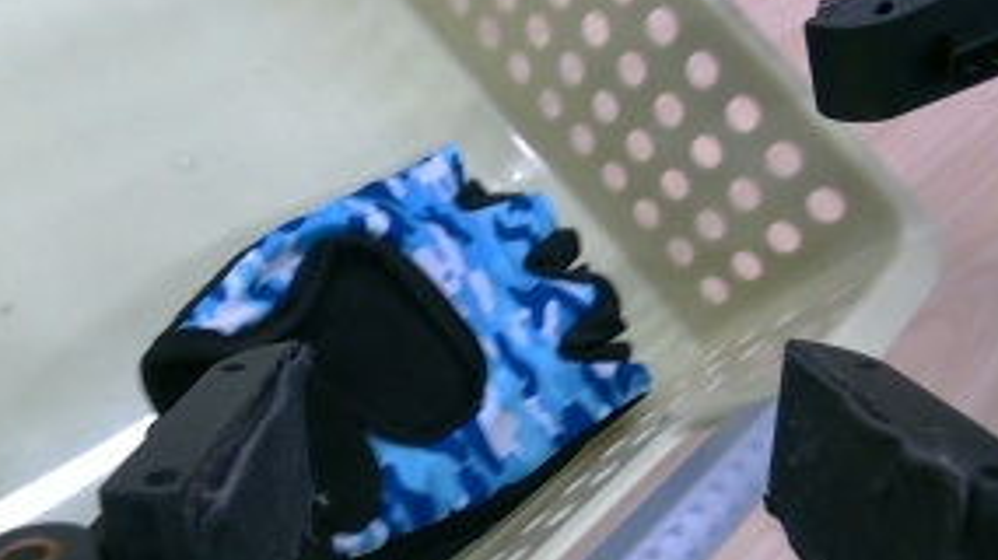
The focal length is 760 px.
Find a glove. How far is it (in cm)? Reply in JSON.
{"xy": [435, 292], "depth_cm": 19.0}
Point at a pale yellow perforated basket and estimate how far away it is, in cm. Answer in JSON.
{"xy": [57, 99], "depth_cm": 21.0}
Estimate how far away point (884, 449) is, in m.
0.07
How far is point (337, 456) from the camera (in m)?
0.17
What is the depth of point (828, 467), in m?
0.09
